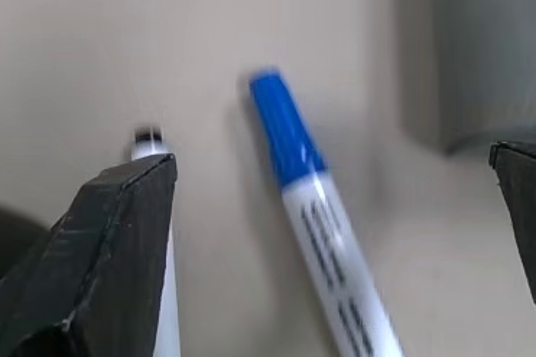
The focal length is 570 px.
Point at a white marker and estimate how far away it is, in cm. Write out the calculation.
Position in the image: (357, 318)
Opposite edges: (309, 271), (360, 252)
Span in pixels = sqrt((360 - 309)^2 + (271 - 252)^2) = 54 px
True span: about 1.4 cm
Distance from the camera = focal length * true span / span in pixels = 570 * 1.4 / 54 = 14.8 cm
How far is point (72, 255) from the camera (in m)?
0.066
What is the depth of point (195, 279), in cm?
14.7
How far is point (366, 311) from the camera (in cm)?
13.6
